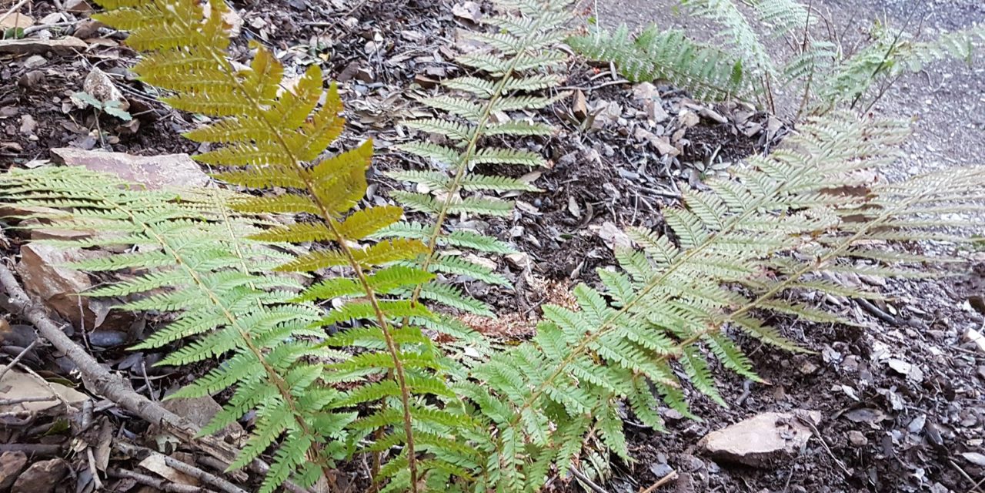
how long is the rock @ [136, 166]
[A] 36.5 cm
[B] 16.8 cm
B

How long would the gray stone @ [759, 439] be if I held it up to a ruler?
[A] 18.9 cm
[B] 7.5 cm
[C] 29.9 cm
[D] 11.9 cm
D

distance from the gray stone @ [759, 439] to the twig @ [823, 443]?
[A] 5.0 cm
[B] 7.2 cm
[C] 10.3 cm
B

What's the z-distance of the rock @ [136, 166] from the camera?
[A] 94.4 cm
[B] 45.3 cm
A

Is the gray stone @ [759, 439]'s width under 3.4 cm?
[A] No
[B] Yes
A

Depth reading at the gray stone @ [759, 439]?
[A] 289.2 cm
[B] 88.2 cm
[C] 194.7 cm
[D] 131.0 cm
B

